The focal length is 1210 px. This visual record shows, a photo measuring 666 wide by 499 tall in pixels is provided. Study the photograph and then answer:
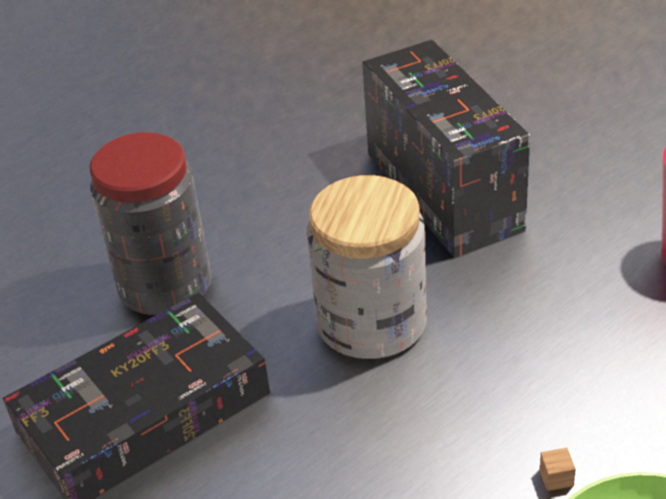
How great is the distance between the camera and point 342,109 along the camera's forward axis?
1195 millimetres

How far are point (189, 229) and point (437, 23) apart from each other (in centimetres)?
47.3

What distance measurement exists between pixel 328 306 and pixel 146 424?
162 mm

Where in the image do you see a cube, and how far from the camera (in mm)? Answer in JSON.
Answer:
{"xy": [557, 468], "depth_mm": 828}

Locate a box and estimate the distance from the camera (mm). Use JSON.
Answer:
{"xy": [447, 146], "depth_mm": 968}

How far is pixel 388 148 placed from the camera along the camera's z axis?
3.547 feet

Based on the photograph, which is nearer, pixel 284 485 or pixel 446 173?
pixel 284 485

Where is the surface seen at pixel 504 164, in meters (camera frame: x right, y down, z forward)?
(0.140, -0.069, 0.980)

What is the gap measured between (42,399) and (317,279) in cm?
21.9

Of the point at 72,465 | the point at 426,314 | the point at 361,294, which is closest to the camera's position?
the point at 72,465

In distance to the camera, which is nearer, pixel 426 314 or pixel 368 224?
pixel 368 224

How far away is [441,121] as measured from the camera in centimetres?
99.3

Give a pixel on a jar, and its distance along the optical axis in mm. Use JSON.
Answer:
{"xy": [368, 266], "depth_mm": 873}

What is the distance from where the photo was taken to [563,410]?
0.892 m

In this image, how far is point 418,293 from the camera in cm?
91.9

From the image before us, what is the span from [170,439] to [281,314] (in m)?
0.156

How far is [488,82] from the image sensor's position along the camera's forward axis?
121.2 centimetres

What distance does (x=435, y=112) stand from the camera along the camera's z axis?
100.3 cm

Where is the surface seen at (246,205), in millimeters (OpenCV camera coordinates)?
(-78, -40, 1095)

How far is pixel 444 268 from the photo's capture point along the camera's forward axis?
39.93 inches
